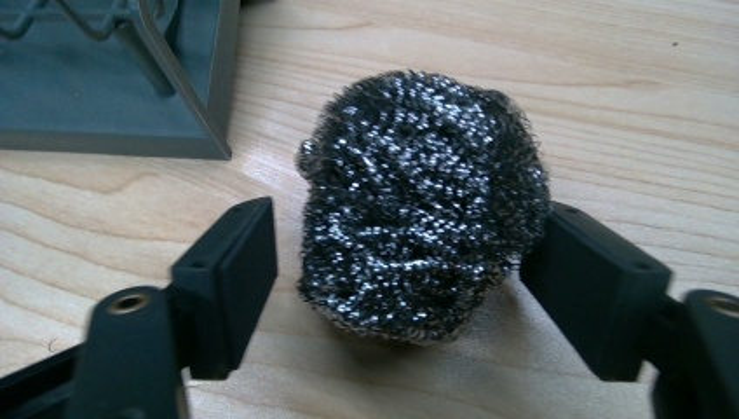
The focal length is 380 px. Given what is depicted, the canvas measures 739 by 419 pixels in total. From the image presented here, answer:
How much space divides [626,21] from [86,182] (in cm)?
21.9

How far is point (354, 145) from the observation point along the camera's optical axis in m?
0.082

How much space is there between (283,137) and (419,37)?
71 mm

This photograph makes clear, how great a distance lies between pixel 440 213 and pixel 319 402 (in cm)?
6.3

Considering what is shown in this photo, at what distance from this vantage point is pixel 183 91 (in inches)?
4.36

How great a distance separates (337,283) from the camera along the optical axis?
3.06 inches

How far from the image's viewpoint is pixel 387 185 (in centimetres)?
7.8

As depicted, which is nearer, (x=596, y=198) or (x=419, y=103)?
(x=419, y=103)

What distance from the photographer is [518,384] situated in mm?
100

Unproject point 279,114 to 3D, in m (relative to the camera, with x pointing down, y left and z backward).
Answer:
(-0.036, 0.034, -0.145)

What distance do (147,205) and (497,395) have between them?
127 millimetres

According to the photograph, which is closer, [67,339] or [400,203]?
[400,203]

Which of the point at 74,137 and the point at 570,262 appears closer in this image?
the point at 570,262

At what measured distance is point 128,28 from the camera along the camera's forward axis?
0.108 metres

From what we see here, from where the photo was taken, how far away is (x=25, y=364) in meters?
0.113

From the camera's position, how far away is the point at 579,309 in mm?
73

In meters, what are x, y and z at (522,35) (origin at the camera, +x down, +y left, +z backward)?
(-0.070, -0.062, -0.153)

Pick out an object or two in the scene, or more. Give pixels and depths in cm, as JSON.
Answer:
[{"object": "basket", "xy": [107, 96], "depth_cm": 13.2}, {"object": "wooden table", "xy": [612, 79], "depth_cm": 14.0}, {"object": "steel wool scouring ball", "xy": [422, 205], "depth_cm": 7.7}]
